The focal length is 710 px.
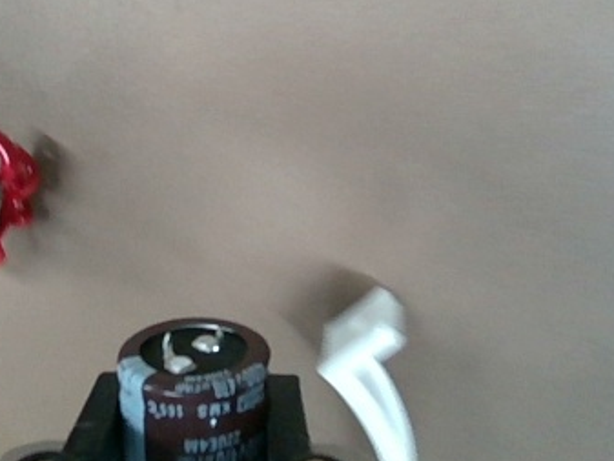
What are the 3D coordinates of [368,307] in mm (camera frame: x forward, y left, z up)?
(225, -19, -23)

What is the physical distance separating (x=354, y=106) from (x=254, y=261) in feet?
0.196

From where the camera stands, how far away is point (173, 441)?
129mm

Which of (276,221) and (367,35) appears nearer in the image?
(367,35)

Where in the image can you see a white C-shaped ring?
[374, 365]

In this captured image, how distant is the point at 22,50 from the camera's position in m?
0.209

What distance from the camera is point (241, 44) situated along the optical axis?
0.672 ft

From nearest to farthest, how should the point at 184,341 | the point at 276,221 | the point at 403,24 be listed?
the point at 184,341 < the point at 403,24 < the point at 276,221

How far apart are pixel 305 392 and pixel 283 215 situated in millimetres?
64

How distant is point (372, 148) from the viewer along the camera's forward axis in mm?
214

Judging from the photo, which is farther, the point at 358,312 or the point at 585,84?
the point at 358,312

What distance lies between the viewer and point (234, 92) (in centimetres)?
21.0

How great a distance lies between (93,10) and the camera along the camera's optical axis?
0.203 metres

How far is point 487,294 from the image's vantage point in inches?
9.01

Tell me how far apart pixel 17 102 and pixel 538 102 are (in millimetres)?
158

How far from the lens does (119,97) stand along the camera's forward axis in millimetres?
213

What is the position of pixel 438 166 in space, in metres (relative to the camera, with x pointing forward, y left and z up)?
(0.215, -0.039, 0.019)

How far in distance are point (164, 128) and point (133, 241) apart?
4.0cm
